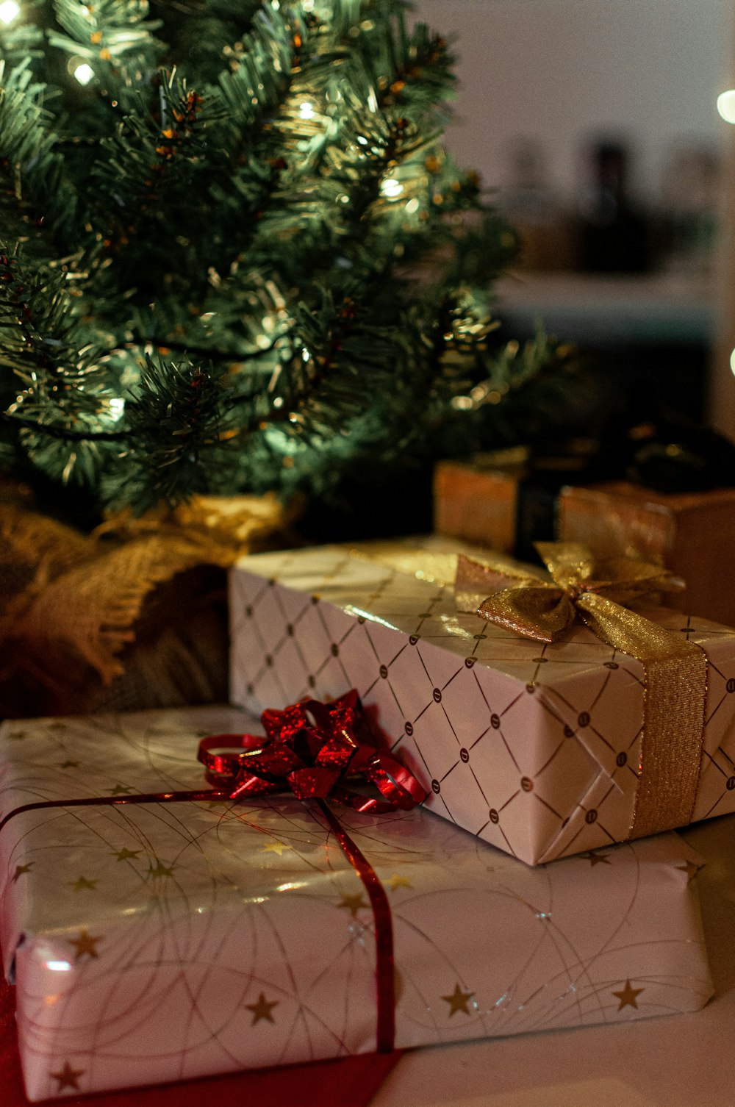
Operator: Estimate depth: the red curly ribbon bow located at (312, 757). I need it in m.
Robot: The z-distance from the camera to the red curly ribbon bow located at (312, 757) is 0.628 m.
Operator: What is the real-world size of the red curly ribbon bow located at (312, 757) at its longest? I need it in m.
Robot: The maximum extent of the red curly ribbon bow located at (312, 757) is roughly 0.090 m.
